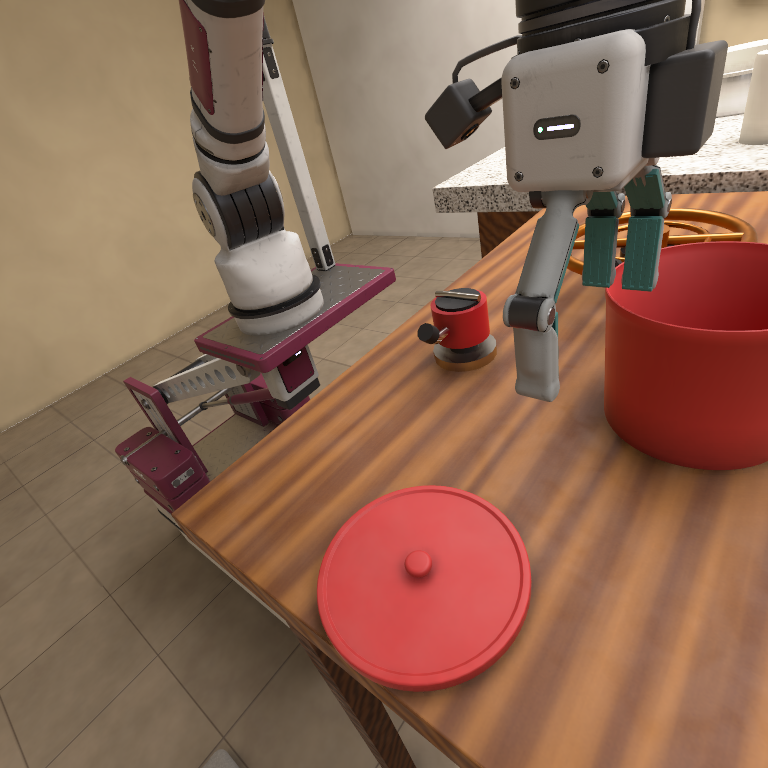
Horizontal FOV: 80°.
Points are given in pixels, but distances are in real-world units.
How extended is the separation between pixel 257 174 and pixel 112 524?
1543 mm

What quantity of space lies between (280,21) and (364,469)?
381.1 cm

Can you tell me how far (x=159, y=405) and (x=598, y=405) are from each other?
45.27 inches

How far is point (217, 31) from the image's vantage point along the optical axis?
0.438 m

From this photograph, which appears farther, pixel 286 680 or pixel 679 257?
pixel 286 680

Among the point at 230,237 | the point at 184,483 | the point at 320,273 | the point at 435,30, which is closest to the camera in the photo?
the point at 230,237

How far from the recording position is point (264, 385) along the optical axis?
144.8 cm

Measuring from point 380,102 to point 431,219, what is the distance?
2.795ft

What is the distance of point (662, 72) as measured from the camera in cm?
17.6

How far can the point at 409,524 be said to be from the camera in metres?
0.363

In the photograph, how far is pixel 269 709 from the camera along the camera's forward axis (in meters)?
1.045

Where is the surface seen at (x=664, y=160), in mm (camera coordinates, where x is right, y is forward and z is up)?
(582, 944, 464)

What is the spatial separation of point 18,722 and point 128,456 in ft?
2.271

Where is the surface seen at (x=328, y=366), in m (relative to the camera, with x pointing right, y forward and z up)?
(-0.275, 2.254, 0.087)

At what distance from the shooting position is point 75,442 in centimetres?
219.4

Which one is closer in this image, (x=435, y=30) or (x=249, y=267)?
(x=249, y=267)

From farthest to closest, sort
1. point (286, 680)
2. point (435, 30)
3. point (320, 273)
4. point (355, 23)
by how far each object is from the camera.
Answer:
point (355, 23), point (435, 30), point (286, 680), point (320, 273)

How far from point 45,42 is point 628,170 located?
3.147m

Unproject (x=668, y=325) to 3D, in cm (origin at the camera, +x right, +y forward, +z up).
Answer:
(18.8, 30.1, 3.9)

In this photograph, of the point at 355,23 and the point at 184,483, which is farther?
the point at 355,23

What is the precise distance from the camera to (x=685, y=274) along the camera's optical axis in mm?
402

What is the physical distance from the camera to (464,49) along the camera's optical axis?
2.633 m

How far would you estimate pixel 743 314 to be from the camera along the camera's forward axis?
1.293 ft
